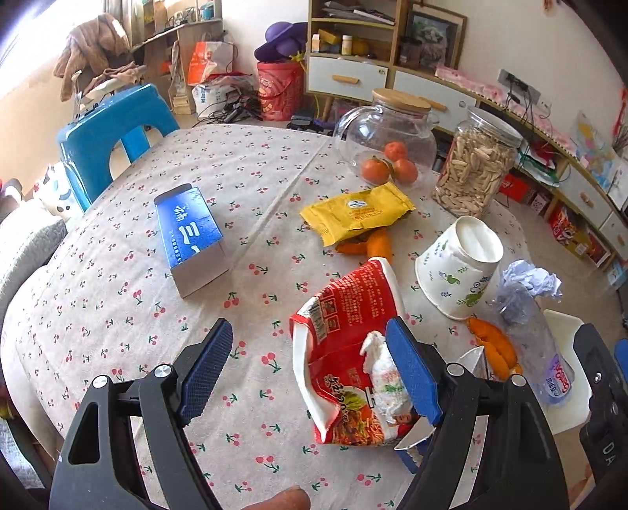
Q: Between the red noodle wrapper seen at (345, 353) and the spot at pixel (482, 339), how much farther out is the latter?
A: 2.9 cm.
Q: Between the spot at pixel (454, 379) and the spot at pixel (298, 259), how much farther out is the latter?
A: 18.4 cm.
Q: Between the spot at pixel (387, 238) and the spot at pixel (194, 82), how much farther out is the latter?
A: 89.7 cm.
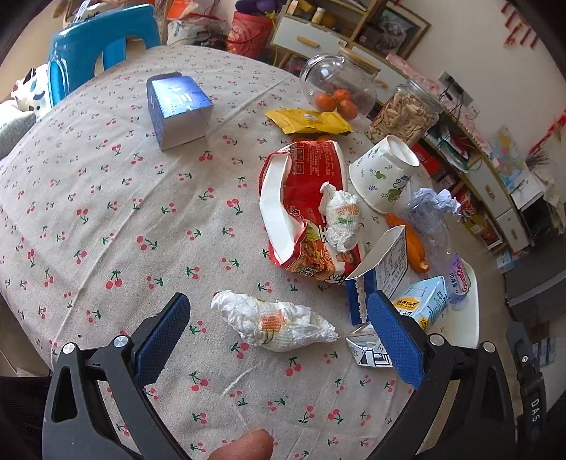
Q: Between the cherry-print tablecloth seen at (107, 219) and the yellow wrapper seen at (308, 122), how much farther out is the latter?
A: 11.5 cm.
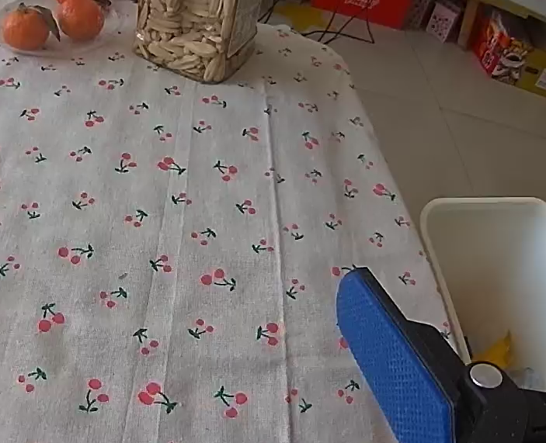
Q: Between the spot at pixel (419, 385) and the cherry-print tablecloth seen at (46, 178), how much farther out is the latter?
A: 18.6 cm.
